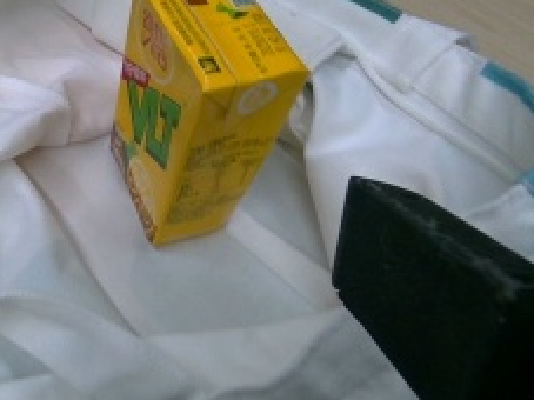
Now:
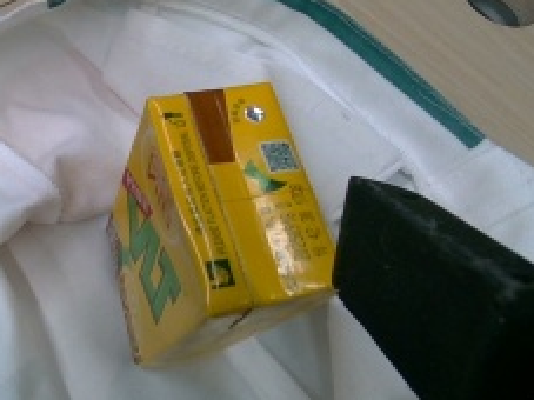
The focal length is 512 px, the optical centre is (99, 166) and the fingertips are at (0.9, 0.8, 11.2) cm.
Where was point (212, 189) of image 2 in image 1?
[194, 21]
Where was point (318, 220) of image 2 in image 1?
[276, 32]
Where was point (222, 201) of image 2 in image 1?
[203, 26]
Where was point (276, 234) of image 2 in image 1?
[247, 42]
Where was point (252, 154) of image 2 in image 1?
out of view
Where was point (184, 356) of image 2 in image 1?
[193, 235]
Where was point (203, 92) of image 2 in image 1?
out of view
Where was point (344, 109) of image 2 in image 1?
[292, 11]
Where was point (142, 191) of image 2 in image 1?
[139, 66]
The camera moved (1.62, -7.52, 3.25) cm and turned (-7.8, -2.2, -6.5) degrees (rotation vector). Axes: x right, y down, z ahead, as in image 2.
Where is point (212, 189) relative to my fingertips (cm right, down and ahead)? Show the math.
In image 1: (194, 21)
Lens distortion: small
Without the rotation = (194, 21) rotated by (7.8, 2.2, 6.5) degrees = (241, -46)
Disparity in y = -46 − 189 = -235 px
Pixels from centre = -46 − 166 = -212 px
Depth = (focal length × move down − pixels from centre × move ahead) / disparity = (512 × (-7.52) − (-212) × 3.25) / (-235) = (-3850.24 − (-689)) / (-235) = -3161.24 / (-235) = 13.5 cm
Right of the camera = (x − centre x) × depth / focal length = (212 − 99) × 13.5 / 512 = 3.0 cm
Down from the camera = (y − centre y) × depth / focal length = (189 − 166) × 13.5 / 512 = 0.6 cm
From the fingertips = (right, down, depth) − fingertips = (3.0, 0.6, 13.5) − (0.9, 0.8, 11.2) = (2.1, -0.2, 2.3) cm
Between the fingers? no
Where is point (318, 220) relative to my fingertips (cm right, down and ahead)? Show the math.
In image 1: (276, 32)
Lens distortion: small
Without the rotation = (276, 32) rotated by (7.8, 2.2, 6.5) degrees = (326, -24)
Disparity in y = -24 − 220 = -244 px
Pixels from centre = -24 − 166 = -190 px
Depth = (focal length × move down − pixels from centre × move ahead) / disparity = (512 × (-7.52) − (-190) × 3.25) / (-244) = (-3850.24 − (-617.5)) / (-244) = -3232.74 / (-244) = 13.2 cm
Right of the camera = (x − centre x) × depth / focal length = (318 − 99) × 13.2 / 512 = 5.6 cm
Down from the camera = (y − centre y) × depth / focal length = (220 − 166) × 13.2 / 512 = 1.4 cm
From the fingertips = (right, down, depth) − fingertips = (5.6, 1.4, 13.2) − (0.9, 0.8, 11.2) = (4.7, 0.6, 2.0) cm
Between the fingers? no
